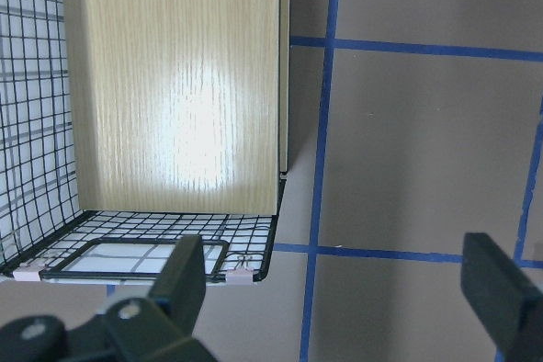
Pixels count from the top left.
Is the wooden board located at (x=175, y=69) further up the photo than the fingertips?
yes

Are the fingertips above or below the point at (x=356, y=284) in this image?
above

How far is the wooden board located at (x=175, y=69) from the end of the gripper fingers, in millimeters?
295 millimeters

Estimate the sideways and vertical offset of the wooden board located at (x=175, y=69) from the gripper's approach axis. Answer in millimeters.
135 millimeters left, then 53 millimeters up

